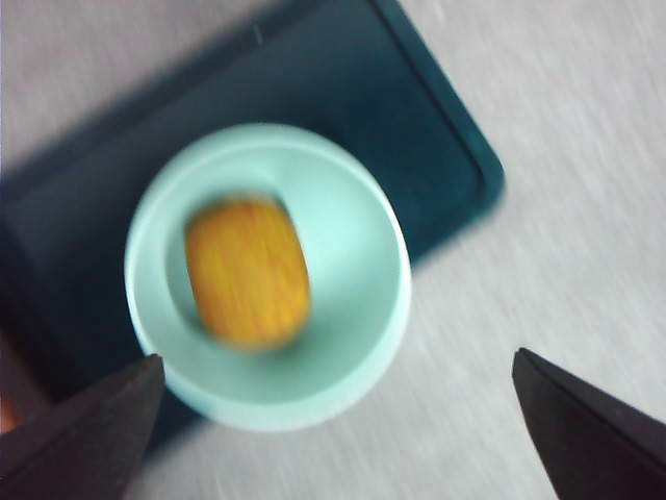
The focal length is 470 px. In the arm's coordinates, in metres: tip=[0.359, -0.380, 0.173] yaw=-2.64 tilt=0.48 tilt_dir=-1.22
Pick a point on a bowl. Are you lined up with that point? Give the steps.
Bowl: at (289, 388)
Spot straight below the gripper: (324, 334)
Offset right in the picture ~ -0.017 m
Offset up in the picture ~ -0.024 m
Picture right, in the arm's axes = (cos(yaw), sin(yaw)) = (cos(-2.64), sin(-2.64)) = (-0.877, -0.481)
Picture up, in the arm's axes = (-sin(yaw), cos(yaw)) = (0.481, -0.877)
Move = offset right * picture right + offset up * picture up = -0.017 * (-0.877, -0.481) + (-0.024) * (0.481, -0.877) = (0.003, 0.029) m
New position = tip + move = (0.359, -0.380) + (0.003, 0.029) = (0.362, -0.351) m
Distance to move = sqrt(0.003**2 + 0.029**2) = 0.029 m
Lined up (within 0.02 m)? 0.029 >= 0.02, so no
